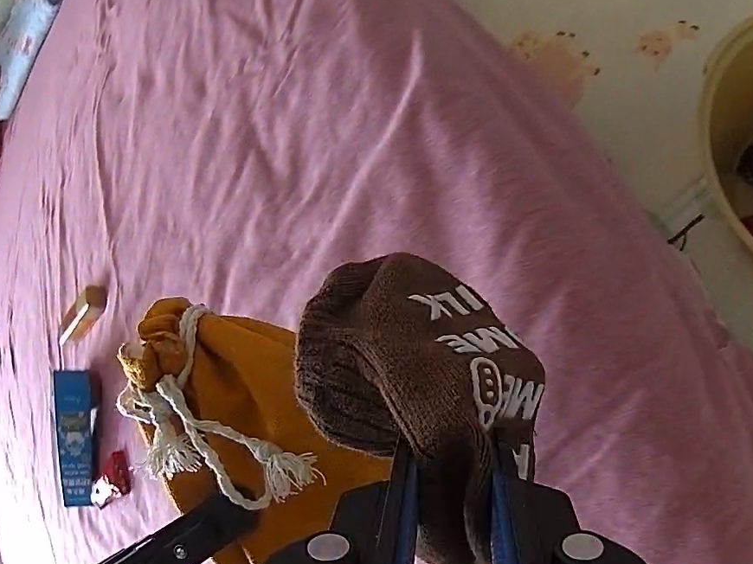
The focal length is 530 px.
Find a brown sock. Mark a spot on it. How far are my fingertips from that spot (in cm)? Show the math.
Where the fingertips would meet: at (452, 460), depth ≈ 12.9 cm
Brown sock: at (401, 350), depth ≈ 12.1 cm
Ahead = object depth - fingertip depth = 12.1 - 12.9 = -0.8 cm
Right of the fingertips ≈ -1.2 cm
Down from the fingertips ≈ -2.8 cm
Straight-line distance = √(ahead² + right² + down²) = √((-0.8)² + (-1.2)² + (-2.8)²) = 3.1 cm
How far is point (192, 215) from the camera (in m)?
0.404
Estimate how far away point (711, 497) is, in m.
0.198
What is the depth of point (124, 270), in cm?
47.6
